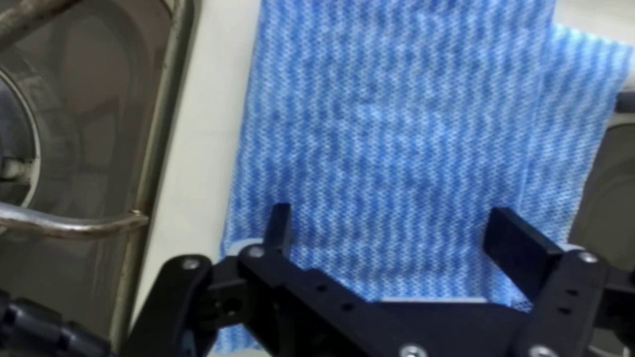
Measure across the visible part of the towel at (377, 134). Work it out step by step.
Physical size: about 14.7 cm
Endpoints: (244, 112), (588, 171)
Apparent size = sqrt((588 - 244)^2 + (171 - 112)^2) = 349 px
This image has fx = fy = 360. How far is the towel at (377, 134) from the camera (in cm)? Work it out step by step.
Depth = focal length * physical size / apparent size = 360 * 14.7 / 349 = 15.2 cm
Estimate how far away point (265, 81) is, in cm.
14.3
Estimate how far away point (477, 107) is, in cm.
15.1
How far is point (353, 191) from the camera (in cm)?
15.3
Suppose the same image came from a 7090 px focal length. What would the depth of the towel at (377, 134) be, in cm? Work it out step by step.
Depth = focal length * physical size / apparent size = 7090 * 14.7 / 349 = 298.6 cm
